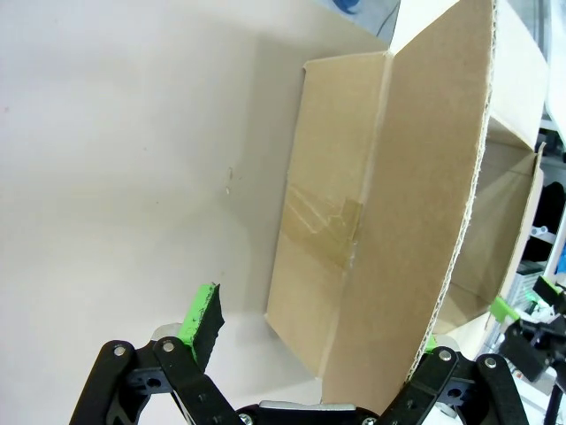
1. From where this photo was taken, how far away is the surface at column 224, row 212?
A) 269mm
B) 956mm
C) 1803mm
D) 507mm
A
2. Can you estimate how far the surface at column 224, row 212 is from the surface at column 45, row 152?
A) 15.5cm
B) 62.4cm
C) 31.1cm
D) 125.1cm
A
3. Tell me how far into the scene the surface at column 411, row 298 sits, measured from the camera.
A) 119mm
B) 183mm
A
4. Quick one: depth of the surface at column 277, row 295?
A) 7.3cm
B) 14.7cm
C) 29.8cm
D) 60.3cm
C
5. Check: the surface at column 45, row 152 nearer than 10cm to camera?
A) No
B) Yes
A
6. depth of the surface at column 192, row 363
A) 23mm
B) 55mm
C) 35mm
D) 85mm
D
